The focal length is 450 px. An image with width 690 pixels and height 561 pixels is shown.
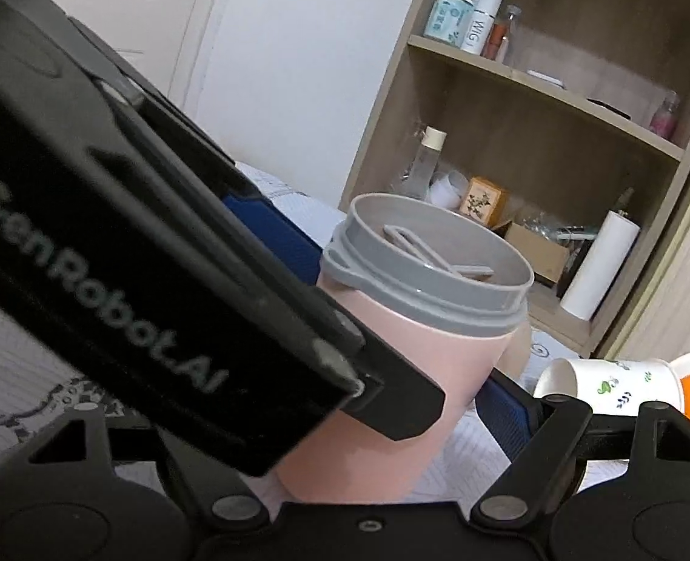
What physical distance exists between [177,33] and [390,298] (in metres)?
1.411

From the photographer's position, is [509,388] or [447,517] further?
[509,388]

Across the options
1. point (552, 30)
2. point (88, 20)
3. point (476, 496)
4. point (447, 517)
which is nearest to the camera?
point (447, 517)

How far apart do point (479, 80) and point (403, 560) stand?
0.951 metres

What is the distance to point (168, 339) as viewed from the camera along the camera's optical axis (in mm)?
45

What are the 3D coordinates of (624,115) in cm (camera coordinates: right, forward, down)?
(47.9, 63.3, -28.6)

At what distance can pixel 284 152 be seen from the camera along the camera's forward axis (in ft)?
4.079

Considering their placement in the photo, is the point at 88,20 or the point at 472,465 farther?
the point at 88,20

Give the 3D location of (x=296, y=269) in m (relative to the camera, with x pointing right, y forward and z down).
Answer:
(-0.016, 0.153, -0.004)

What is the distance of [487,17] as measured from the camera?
2.028 ft

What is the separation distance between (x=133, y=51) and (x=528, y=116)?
108.1cm

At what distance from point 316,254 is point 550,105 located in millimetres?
822

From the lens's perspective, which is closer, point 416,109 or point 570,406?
point 570,406

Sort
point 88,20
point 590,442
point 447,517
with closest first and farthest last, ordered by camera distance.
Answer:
point 447,517, point 590,442, point 88,20

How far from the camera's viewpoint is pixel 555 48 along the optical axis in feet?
2.462

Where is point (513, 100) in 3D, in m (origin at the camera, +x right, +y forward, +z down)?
(0.339, 0.822, -0.367)

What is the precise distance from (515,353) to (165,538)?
0.198 m

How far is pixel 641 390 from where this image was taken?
0.213 m

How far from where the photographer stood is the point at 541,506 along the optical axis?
0.180 feet

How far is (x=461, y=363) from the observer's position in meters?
0.112

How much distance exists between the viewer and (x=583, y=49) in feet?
2.358

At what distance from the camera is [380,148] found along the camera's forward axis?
76.9 cm

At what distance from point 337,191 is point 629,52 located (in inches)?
31.31
